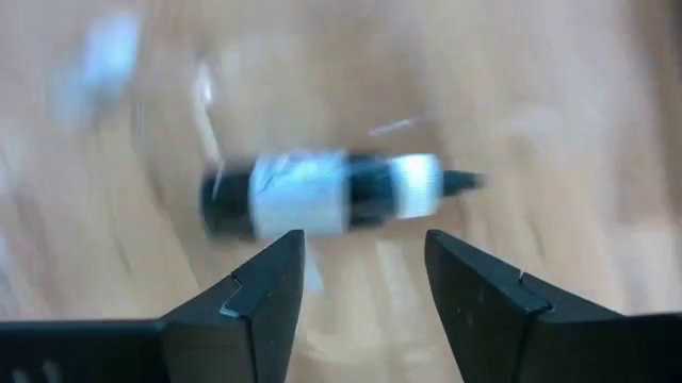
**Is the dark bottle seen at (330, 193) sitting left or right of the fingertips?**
left

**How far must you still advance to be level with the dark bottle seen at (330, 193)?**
40 millimetres

